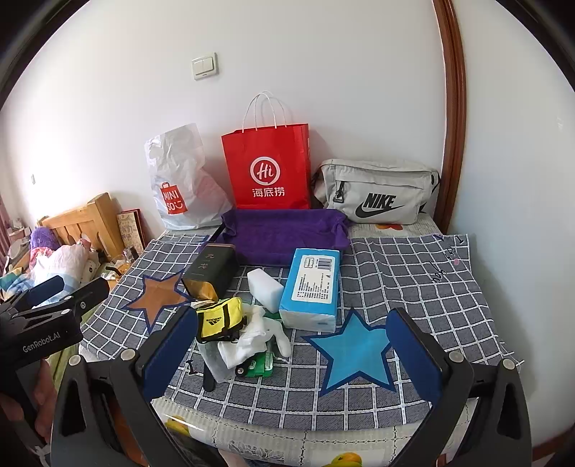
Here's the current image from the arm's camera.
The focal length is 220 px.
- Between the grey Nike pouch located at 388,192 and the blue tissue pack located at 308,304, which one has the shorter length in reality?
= blue tissue pack
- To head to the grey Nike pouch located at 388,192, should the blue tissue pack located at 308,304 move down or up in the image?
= up
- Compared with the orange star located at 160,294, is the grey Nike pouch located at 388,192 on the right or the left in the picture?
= right
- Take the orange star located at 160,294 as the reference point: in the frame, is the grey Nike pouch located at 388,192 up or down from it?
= up
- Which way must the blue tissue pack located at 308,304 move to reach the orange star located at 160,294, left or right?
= left
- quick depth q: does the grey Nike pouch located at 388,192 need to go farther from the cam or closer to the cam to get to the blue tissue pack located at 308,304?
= closer
